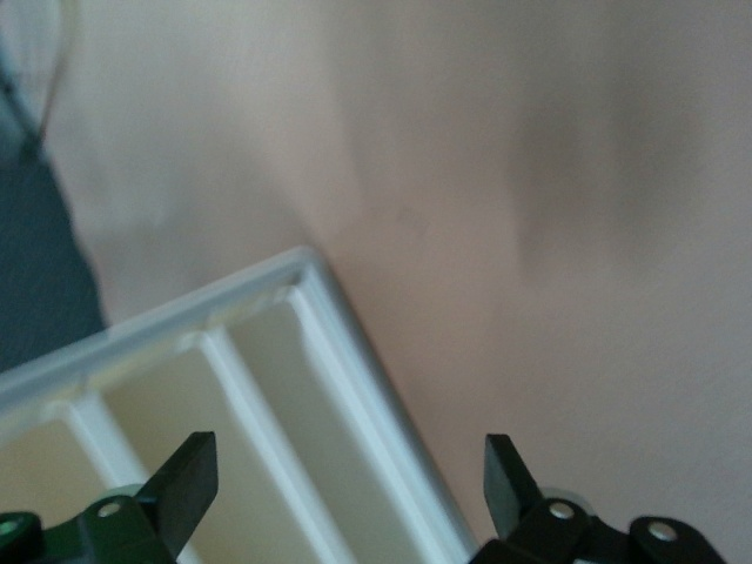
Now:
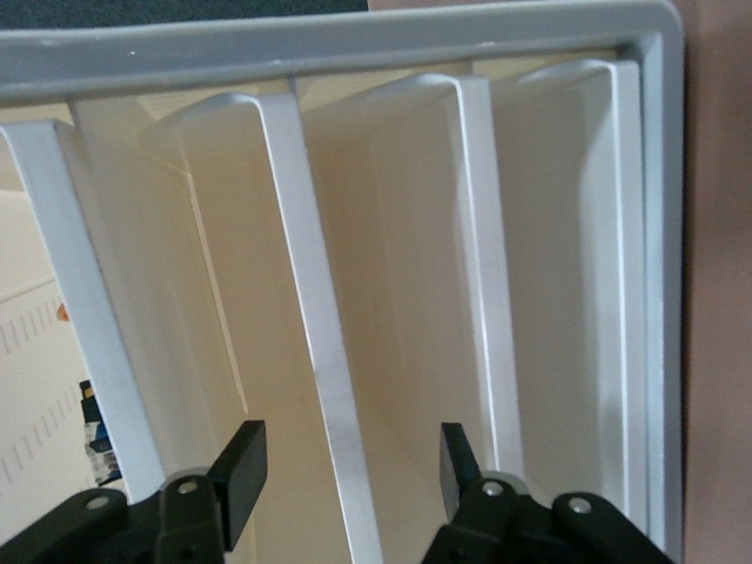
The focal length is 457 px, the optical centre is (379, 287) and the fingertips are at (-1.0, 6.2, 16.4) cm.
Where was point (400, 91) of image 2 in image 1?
[165, 351]
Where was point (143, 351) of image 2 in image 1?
out of view
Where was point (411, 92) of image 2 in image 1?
[174, 348]
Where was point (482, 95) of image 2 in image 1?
[222, 333]
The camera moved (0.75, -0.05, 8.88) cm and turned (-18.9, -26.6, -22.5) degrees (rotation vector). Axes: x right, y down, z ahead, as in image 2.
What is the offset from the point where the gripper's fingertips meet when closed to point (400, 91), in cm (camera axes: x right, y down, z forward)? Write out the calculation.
Same point in image 1: (165, 351)
Lens distortion: small
Without the rotation = (165, 351) rotated by (18.9, 26.6, 22.5) degrees = (407, 160)
Disparity in y = 160 - 91 = 69 px
Pixels from centre = 160 - 287 = -127 px
Depth = (focal length * move down - pixels from centre * move ahead) / disparity = (457 * (-0.05) - (-127) * 8.88) / 69 = (-22.85 - (-1127.76)) / 69 = 1104.91 / 69 = 16.0 cm
Right of the camera = (x - centre x) * depth / focal length = (400 - 379) * 16.0 / 457 = 0.7 cm
Down from the camera = (y - centre y) * depth / focal length = (91 - 287) * 16.0 / 457 = -6.9 cm
From the fingertips = (right, down, depth) - fingertips = (0.7, -6.9, 16.0) - (-1.0, 6.2, 16.4) = (1.7, -13.1, -0.4) cm
If I closed now, would that point be between the fingertips? no
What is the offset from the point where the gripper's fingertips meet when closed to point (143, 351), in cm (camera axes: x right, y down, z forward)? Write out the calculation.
Same point in image 1: out of view, so can't triangulate
Depth ~ 14.9 cm
Right of the camera = (x - centre x) * depth / focal length = (143 - 379) * 14.9 / 457 = -7.7 cm
Down from the camera = (y - centre y) * depth / focal length = (351 - 287) * 14.9 / 457 = 2.1 cm
From the fingertips = (right, down, depth) - fingertips = (-7.7, 2.1, 14.9) - (-1.0, 6.2, 16.4) = (-6.7, -4.1, -1.5) cm
If I closed now, would that point be between the fingertips? no
